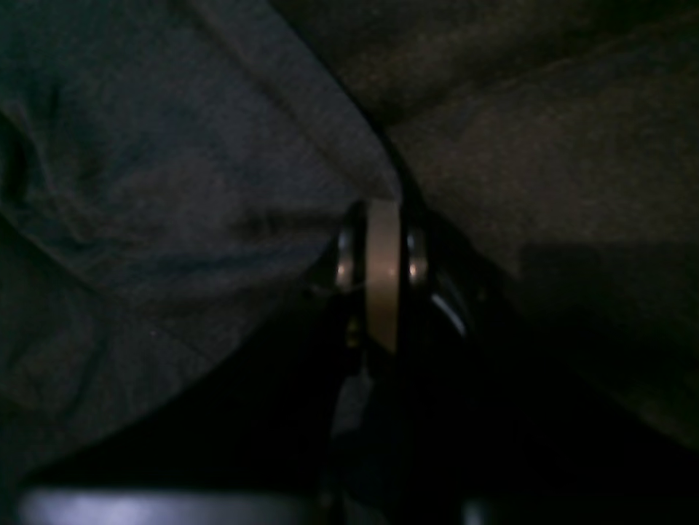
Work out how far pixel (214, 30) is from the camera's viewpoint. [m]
Approx. 0.128m

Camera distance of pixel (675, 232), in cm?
Approx. 9.0cm

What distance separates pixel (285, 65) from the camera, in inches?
Approx. 4.7in

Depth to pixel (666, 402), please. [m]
Approx. 0.093m

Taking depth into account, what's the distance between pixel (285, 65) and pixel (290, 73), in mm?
Approx. 3mm

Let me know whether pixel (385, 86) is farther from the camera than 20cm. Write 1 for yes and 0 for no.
0

